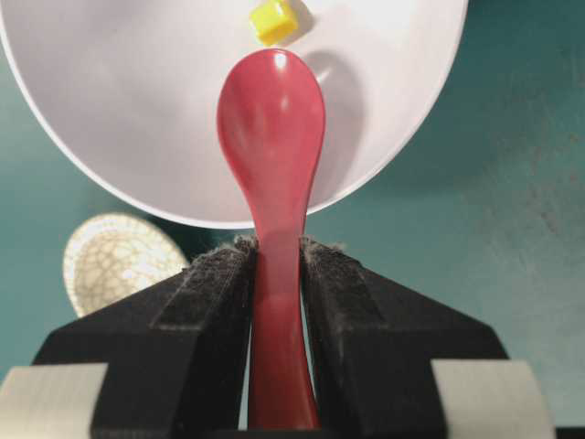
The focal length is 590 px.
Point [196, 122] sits 22.9 cm from the camera.
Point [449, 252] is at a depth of 25.6 cm.
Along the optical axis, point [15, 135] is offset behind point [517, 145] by 5.3 cm.
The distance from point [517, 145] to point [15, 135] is 22.9 cm.
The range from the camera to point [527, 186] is 23.9 cm.
